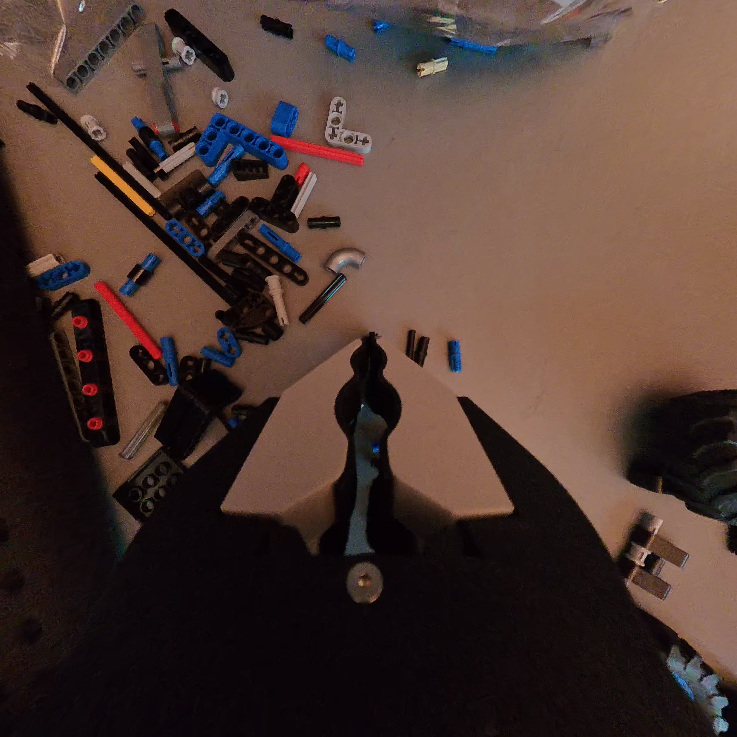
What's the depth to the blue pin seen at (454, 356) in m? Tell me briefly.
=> Somewhere near 0.152 m.
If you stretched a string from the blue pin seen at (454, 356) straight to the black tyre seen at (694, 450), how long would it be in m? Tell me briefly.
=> About 0.104 m.
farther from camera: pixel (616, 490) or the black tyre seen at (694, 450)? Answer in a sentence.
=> Pixel (616, 490), it's more distant.
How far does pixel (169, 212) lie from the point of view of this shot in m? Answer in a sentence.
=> I'd say 0.155 m.
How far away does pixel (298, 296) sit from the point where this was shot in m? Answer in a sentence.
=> The camera is 0.159 m from pixel (298, 296).
